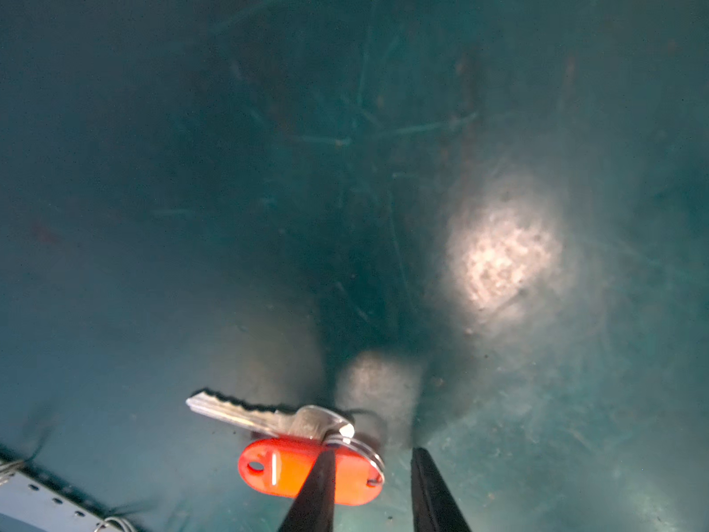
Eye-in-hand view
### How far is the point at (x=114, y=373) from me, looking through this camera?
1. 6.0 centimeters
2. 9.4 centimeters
2. 9.4 centimeters

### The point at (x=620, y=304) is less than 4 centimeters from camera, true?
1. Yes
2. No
2. No

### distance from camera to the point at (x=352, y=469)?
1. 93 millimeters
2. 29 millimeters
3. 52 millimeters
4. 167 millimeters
1. 93 millimeters

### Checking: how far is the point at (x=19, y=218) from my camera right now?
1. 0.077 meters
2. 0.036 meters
1. 0.077 meters

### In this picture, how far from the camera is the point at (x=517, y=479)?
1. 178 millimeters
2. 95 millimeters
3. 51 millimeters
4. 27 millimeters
2. 95 millimeters

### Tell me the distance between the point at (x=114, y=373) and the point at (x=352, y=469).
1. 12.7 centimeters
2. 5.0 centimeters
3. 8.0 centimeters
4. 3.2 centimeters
3. 8.0 centimeters

